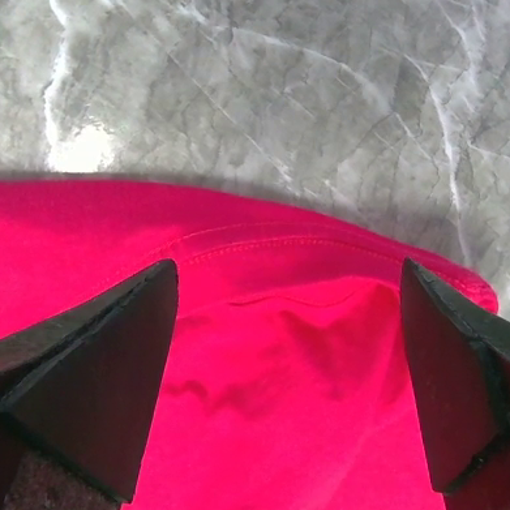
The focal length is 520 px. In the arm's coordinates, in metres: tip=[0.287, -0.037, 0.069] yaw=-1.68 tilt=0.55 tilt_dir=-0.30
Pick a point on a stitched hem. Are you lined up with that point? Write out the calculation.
Stitched hem: pixel (308, 247)
Spot straight below the gripper: (276, 213)
Gap right in the picture ≈ 0.011 m
Gap up in the picture ≈ -0.011 m
Picture right, in the arm's axes = (cos(yaw), sin(yaw)) = (cos(-1.68), sin(-1.68)) = (-0.109, -0.994)
Picture up, in the arm's axes = (-sin(yaw), cos(yaw)) = (0.994, -0.109)
Move = gap right * picture right + gap up * picture up = 0.011 * (-0.109, -0.994) + (-0.011) * (0.994, -0.109) = (-0.012, -0.010) m
Goal = tip + move = (0.287, -0.037) + (-0.012, -0.010) = (0.275, -0.047) m
Distance to move = sqrt((-0.012)^2 + (-0.010)^2) = 0.016 m
Lined up (within 0.02 m)? 0.016 < 0.02, so yes
